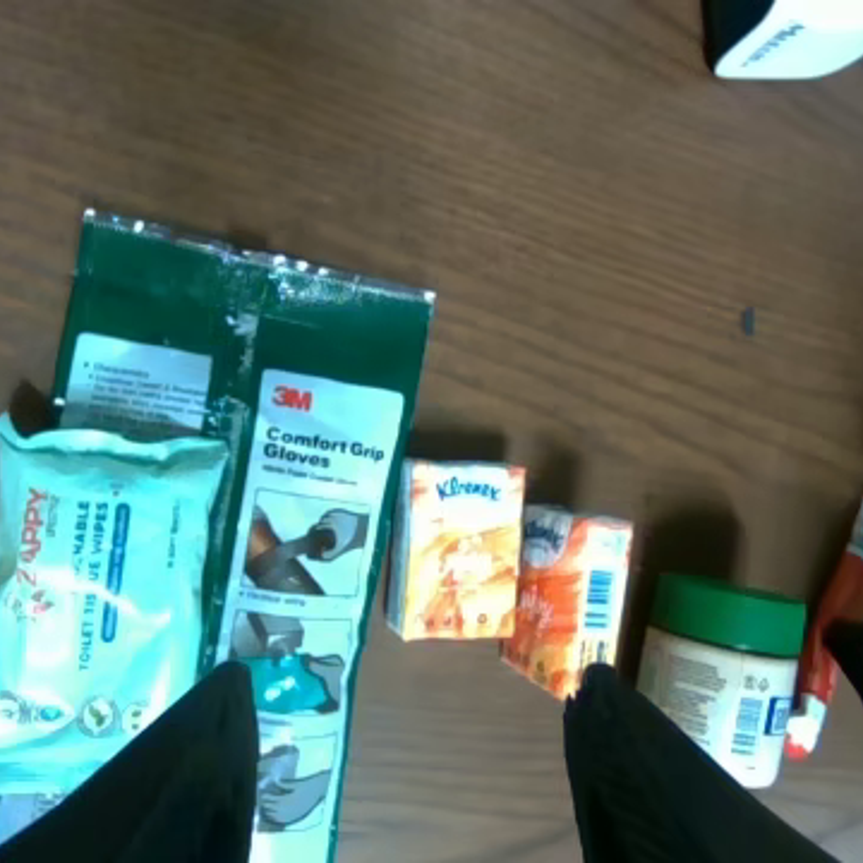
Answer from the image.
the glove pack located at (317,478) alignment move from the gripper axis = 0.036 metres to the left / 0.081 metres down.
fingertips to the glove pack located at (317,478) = 0.219 metres.
